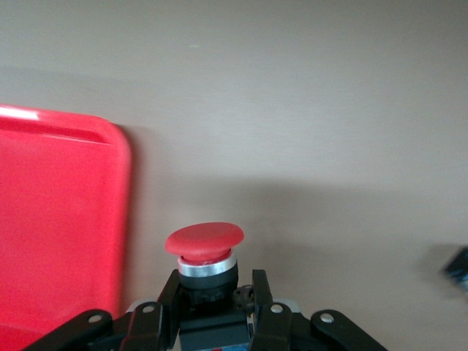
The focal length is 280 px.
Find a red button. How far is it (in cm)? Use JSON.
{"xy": [202, 243], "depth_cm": 13.4}
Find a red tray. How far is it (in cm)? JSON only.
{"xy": [66, 161], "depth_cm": 29.3}
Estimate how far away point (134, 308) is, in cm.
12.0
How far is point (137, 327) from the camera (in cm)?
10.1
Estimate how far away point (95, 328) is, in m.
0.102
